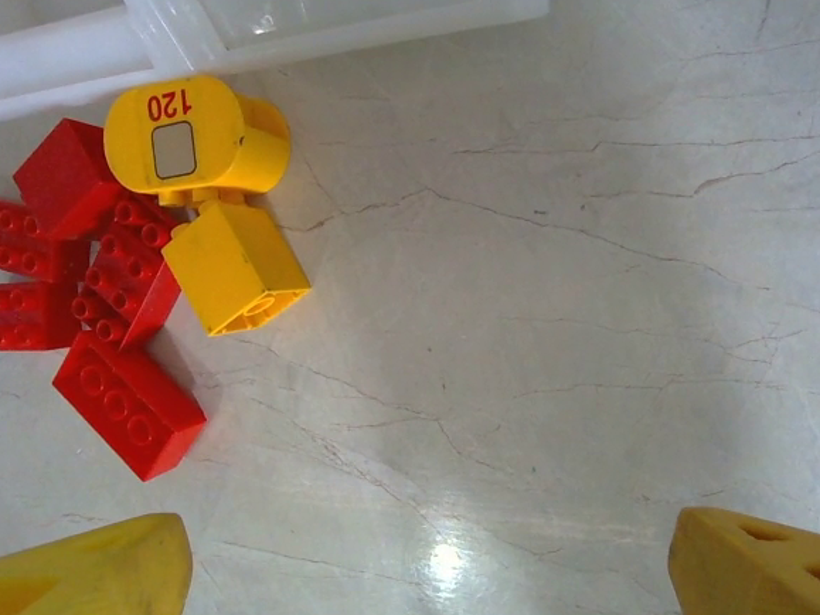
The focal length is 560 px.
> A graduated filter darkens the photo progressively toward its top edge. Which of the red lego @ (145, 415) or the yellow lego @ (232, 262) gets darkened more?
the yellow lego
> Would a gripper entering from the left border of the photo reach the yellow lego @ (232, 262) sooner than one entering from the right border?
yes
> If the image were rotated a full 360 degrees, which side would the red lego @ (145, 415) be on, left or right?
left
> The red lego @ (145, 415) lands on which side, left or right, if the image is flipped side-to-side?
right
